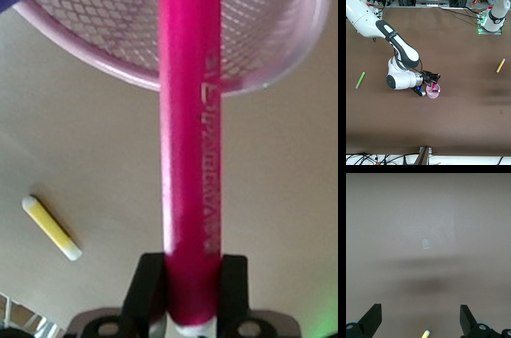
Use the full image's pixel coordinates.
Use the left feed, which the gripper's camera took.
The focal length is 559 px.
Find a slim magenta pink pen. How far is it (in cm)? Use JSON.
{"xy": [192, 101], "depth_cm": 11.8}
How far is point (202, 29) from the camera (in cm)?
11.3
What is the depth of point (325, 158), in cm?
32.1
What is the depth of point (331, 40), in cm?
24.7
